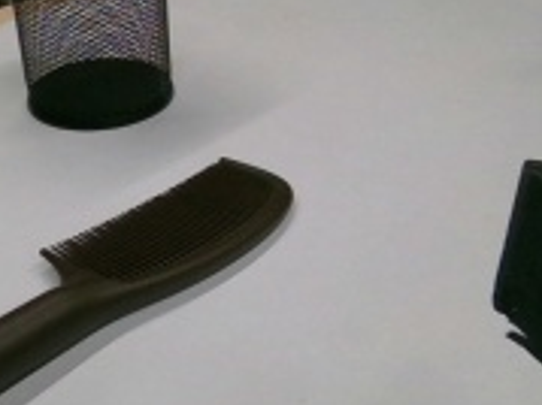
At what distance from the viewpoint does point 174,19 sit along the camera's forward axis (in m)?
0.473

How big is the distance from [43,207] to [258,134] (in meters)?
0.115

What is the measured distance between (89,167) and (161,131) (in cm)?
4.7

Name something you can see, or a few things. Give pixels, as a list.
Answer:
- upright black mesh cup (83, 10)

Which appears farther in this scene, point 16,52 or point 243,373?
point 16,52

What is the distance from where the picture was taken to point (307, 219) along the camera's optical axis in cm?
27.5

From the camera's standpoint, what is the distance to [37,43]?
312mm

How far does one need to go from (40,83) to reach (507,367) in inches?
9.53

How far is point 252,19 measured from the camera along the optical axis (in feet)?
1.558

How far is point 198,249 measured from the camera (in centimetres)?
24.4

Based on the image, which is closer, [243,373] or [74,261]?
[243,373]

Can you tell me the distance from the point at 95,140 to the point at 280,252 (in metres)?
0.121

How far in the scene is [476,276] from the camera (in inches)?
9.93

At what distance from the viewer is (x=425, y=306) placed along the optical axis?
0.777 ft

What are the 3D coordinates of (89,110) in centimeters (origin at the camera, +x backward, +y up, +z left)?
(-32.6, 4.7, 9.3)

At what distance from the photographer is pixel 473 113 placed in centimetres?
36.0

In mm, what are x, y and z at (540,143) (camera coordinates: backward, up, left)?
(-336, 28, -122)

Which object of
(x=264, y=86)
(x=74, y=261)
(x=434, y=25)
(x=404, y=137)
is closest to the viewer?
(x=74, y=261)
